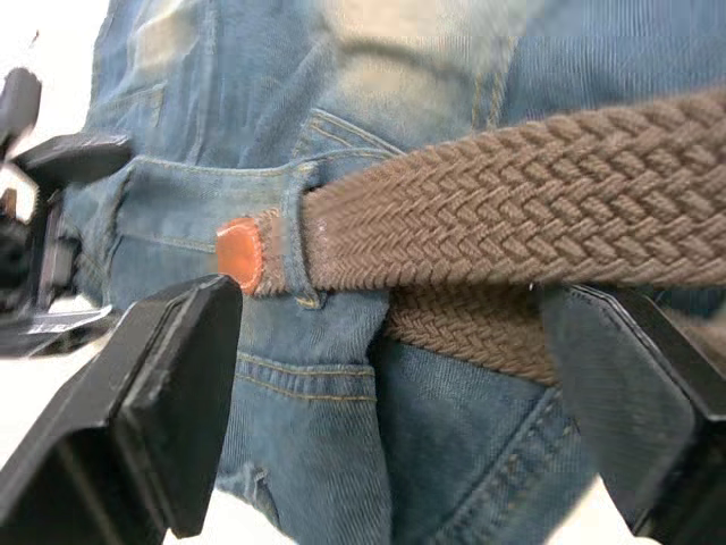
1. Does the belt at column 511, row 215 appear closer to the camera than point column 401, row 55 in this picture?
Yes.
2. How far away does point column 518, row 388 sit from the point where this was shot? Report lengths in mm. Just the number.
110
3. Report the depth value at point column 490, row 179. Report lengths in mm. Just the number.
89
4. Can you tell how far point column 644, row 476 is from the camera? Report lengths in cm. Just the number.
6.5
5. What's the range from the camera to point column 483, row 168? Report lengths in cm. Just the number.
9.1
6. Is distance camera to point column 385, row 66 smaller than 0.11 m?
No.
